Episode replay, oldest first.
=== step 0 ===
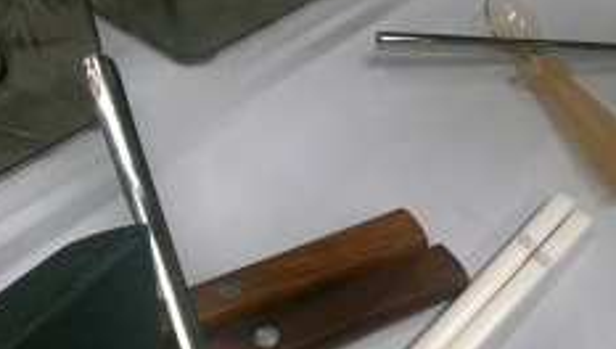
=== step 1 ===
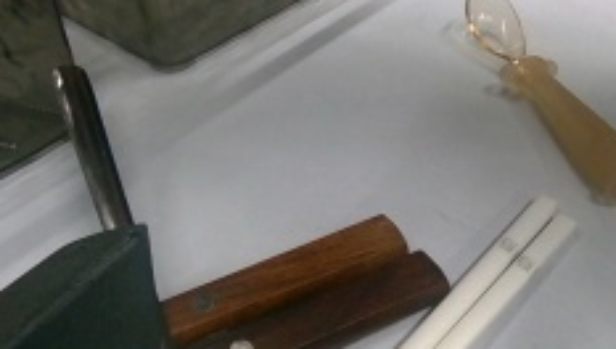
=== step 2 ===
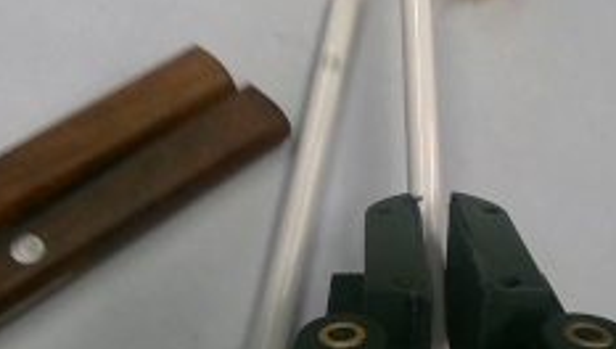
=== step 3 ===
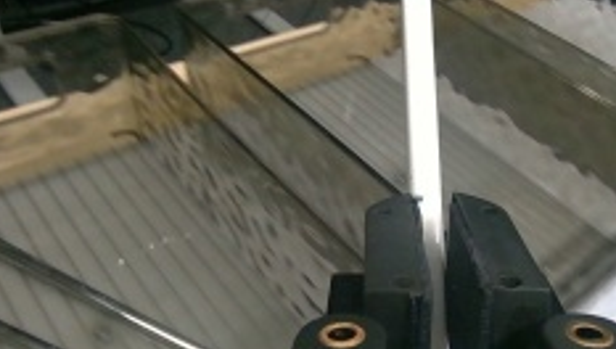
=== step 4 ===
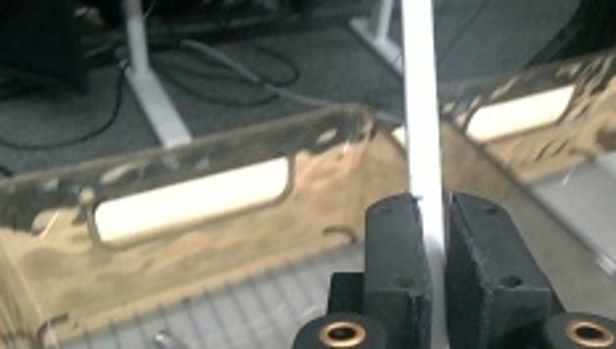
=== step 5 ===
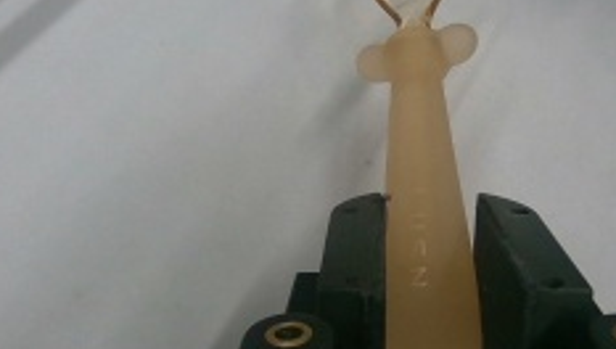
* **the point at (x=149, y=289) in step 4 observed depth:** 10 in
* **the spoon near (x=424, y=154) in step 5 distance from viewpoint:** 4 in
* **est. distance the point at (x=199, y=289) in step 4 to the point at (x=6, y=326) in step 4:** 4 in
